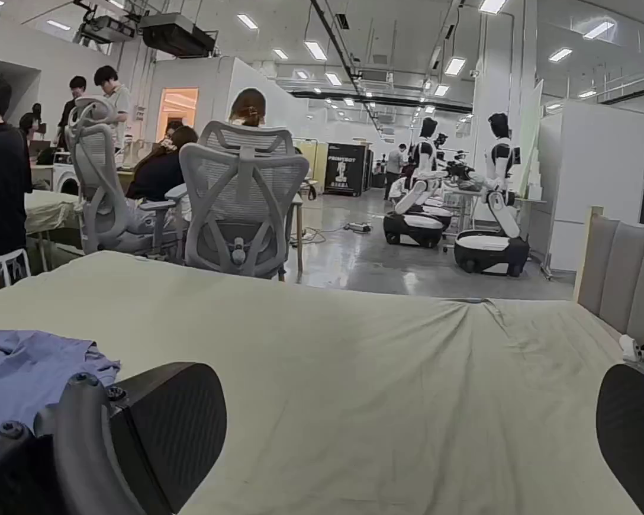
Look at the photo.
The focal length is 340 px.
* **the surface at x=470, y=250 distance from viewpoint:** 2.8 meters
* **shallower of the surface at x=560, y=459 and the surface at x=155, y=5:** the surface at x=560, y=459
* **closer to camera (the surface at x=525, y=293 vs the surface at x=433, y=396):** the surface at x=433, y=396
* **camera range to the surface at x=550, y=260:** 2.7 meters
